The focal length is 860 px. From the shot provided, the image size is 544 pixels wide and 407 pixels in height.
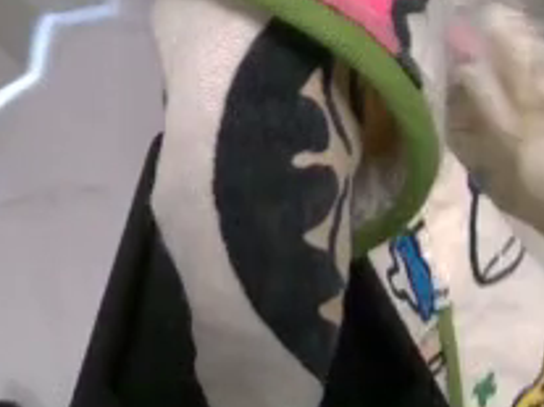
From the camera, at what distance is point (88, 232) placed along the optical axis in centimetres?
137.5

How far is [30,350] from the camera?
4.352 feet

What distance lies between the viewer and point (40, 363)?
1.31 meters

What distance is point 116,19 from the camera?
1.53 m

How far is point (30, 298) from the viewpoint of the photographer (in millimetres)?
1362

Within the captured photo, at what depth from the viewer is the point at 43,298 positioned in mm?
1355

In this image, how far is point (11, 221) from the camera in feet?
4.69

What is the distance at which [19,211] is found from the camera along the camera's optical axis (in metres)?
1.44

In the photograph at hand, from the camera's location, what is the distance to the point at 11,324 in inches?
53.30

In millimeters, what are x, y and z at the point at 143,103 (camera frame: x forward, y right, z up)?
(1428, -220, 169)
